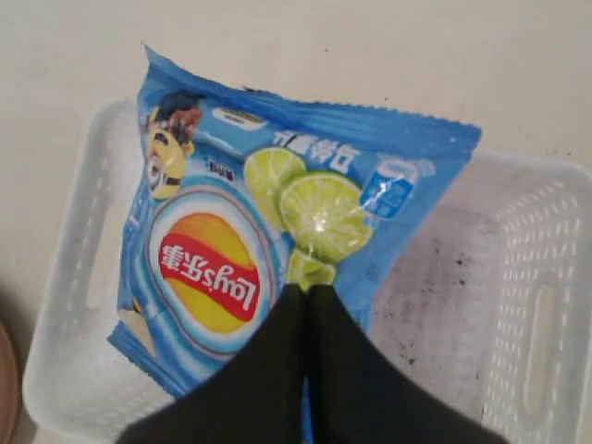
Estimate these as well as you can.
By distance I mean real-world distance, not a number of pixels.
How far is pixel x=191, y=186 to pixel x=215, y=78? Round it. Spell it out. Seventeen centimetres
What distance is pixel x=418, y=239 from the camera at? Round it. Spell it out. Twenty-six centimetres
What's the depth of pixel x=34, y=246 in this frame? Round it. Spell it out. Thirty centimetres
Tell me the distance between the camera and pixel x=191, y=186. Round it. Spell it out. Fourteen centimetres
